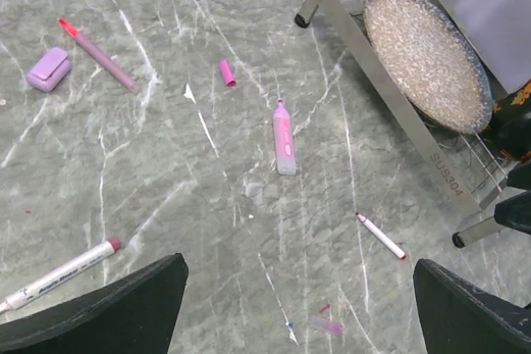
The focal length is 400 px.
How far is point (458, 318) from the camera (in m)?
0.10
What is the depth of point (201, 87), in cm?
47.0
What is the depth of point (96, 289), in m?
0.35
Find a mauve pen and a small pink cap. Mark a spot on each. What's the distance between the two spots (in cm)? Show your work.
Mauve pen: pixel (104, 60), depth: about 42.0 cm
Small pink cap: pixel (228, 78), depth: about 48.4 cm
Gap in the image plane: about 11.9 cm
Depth gap = 48.4 - 42.0 = 6.4 cm
Total distance = sqrt(gap in the image plane^2 + depth gap^2) = sqrt(11.9^2 + 6.4^2) = 13.5 cm
